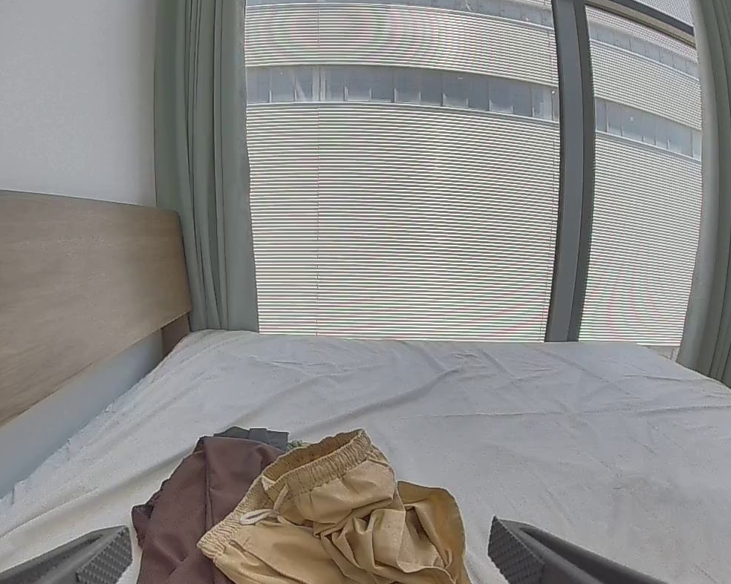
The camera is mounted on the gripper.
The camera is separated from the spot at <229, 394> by 85.7 cm.
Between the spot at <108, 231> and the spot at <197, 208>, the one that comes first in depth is the spot at <108, 231>.
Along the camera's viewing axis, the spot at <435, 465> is 64.5 cm out.
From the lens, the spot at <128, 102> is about 103.4 cm away.
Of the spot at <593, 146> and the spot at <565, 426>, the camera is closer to the spot at <565, 426>.
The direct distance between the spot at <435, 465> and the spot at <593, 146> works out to 153.9 cm.
